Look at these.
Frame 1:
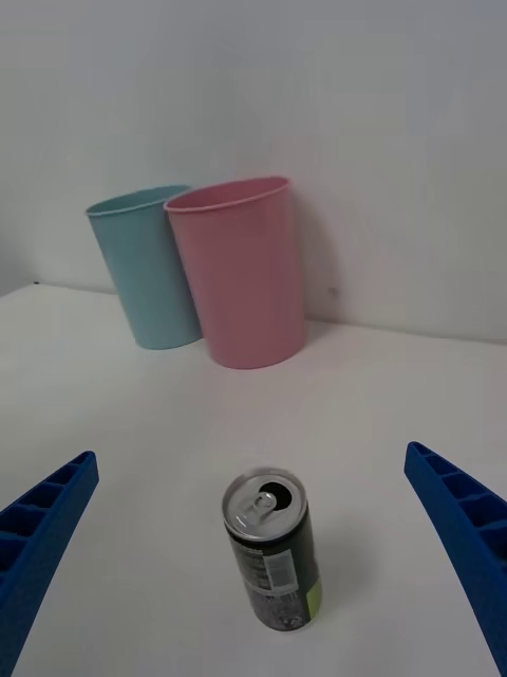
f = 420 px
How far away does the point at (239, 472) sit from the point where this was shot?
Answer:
40.9 cm
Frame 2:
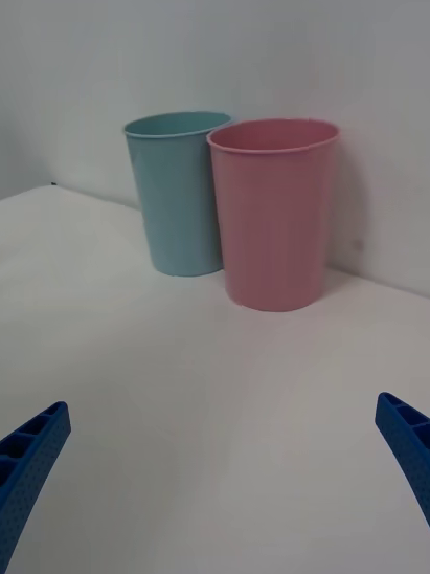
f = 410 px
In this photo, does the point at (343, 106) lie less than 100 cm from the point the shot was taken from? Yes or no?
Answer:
yes
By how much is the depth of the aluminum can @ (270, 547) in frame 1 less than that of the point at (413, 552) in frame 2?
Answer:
7.0 cm
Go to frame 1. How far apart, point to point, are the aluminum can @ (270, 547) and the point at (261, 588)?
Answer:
4.3 cm
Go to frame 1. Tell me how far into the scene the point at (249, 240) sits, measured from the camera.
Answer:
48.2 cm
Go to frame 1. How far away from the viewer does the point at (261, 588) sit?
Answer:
25.3 cm
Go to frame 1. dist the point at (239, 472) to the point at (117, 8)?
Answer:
64.8 cm
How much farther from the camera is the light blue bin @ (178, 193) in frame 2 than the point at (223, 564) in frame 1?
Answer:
25.4 cm
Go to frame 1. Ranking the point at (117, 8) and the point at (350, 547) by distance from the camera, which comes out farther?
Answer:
the point at (117, 8)
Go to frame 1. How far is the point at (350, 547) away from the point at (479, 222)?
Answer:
38.0 cm
